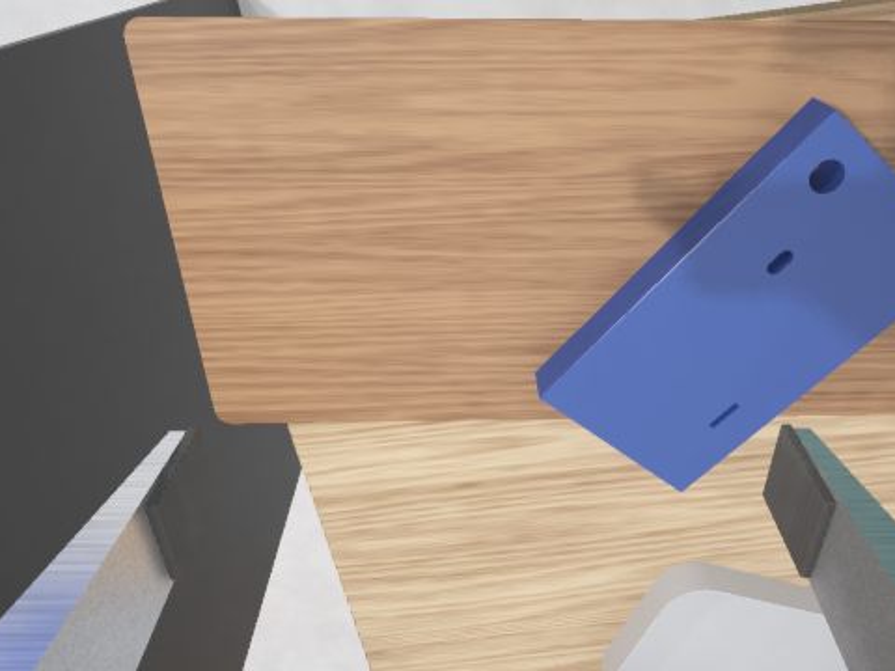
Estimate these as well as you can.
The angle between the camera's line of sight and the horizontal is 59°.
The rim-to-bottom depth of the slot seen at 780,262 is 0.8 cm.
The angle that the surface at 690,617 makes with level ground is 0°.
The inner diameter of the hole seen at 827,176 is 1.8 cm.
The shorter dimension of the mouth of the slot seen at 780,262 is 0.8 cm.
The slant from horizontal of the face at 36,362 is 90°.
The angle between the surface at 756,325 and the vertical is 90°.
